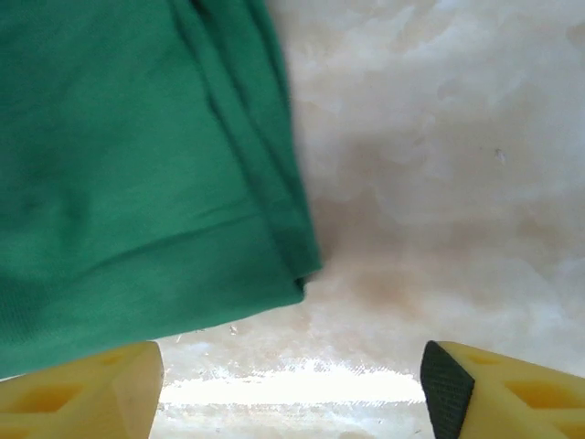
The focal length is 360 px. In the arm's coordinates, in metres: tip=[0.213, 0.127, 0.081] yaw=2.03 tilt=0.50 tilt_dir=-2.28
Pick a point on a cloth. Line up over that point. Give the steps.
Cloth: at (155, 219)
Where the gripper would land: (327, 300)
Error right in the image ~ -0.079 m
Error up in the image ~ 0.037 m
Image right, in the arm's axes = (cos(yaw), sin(yaw)) = (cos(2.03), sin(2.03)) = (-0.443, 0.896)
Image up, in the arm's axes = (-sin(yaw), cos(yaw)) = (-0.896, -0.443)
Move = error right * image right + error up * image up = -0.079 * (-0.443, 0.896) + 0.037 * (-0.896, -0.443) = (0.002, -0.087) m
New position = tip + move = (0.213, 0.127) + (0.002, -0.087) = (0.215, 0.040) m
Distance to move = sqrt(0.002**2 + (-0.087)**2) = 0.087 m
Lined up before moving (within 0.02 m)? 0.087 >= 0.02, so no
